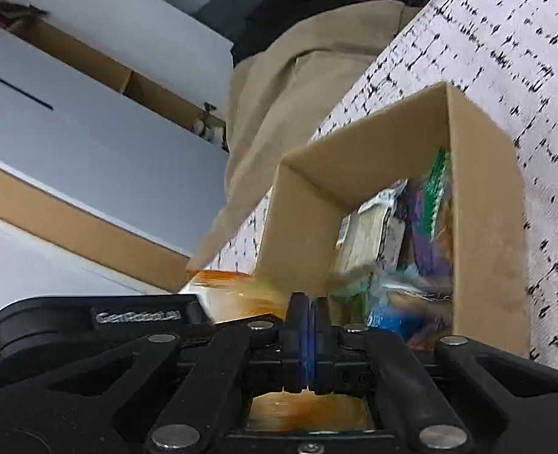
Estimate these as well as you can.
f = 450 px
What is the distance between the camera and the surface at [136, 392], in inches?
2.8 inches
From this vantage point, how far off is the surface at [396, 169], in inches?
12.4 inches
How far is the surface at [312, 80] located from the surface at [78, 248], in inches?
27.5 inches
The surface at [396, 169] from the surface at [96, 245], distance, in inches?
35.9 inches
